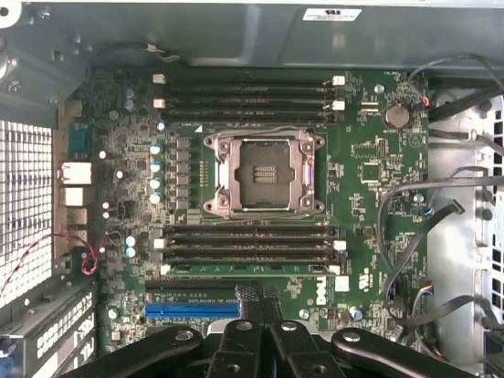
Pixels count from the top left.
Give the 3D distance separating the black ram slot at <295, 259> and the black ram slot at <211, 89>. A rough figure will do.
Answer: 7 inches
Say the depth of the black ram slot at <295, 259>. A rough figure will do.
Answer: 12 inches
